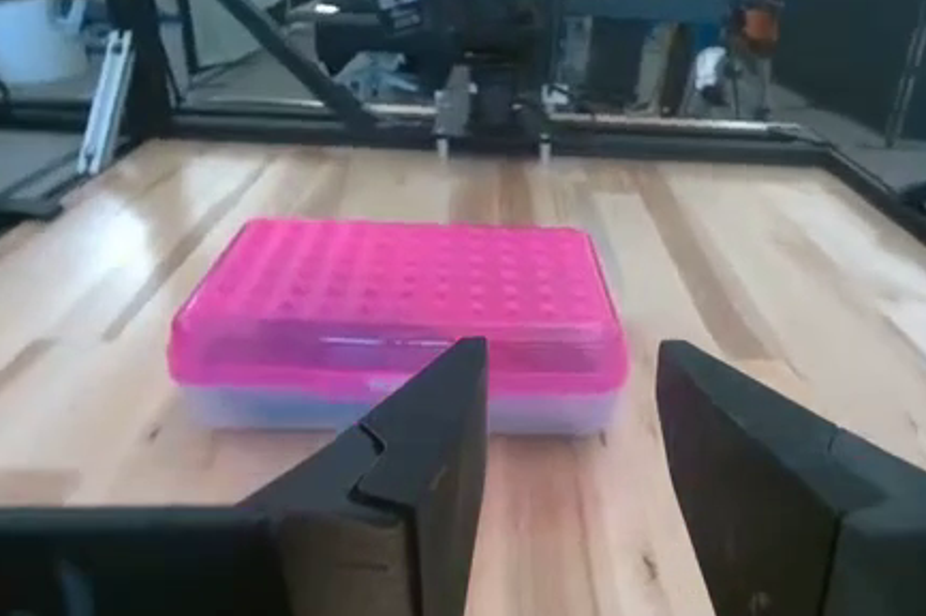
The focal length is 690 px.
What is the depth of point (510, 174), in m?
0.69
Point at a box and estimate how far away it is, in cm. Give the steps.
Location: (332, 302)
Endpoints: (174, 321), (621, 333)
Apparent size = √((621 − 174)² + (333 − 321)²) = 447 px
Actual size ≈ 20.2 cm
Depth = focal length × actual size ÷ apparent size = 690 × 20.2 ÷ 447 = 31.2 cm
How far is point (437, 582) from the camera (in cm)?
6.8
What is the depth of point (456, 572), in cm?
7.9
